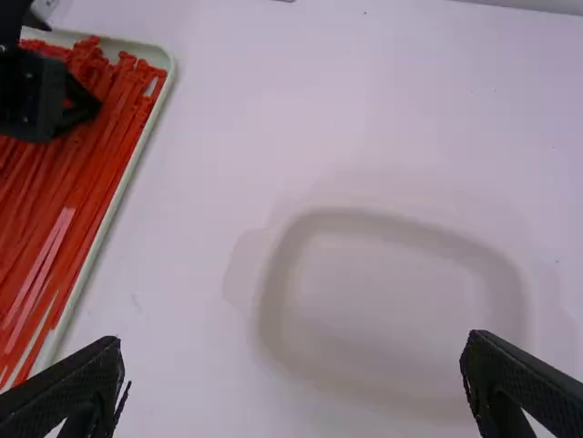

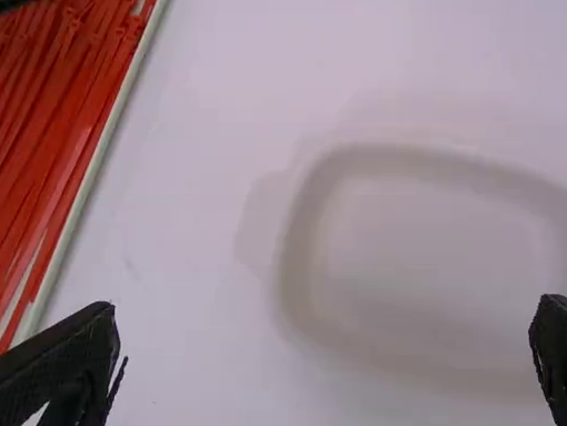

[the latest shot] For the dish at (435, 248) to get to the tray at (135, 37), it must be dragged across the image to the left.
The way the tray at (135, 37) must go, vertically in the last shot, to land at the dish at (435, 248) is down.
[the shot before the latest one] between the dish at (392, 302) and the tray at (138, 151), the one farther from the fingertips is the tray.
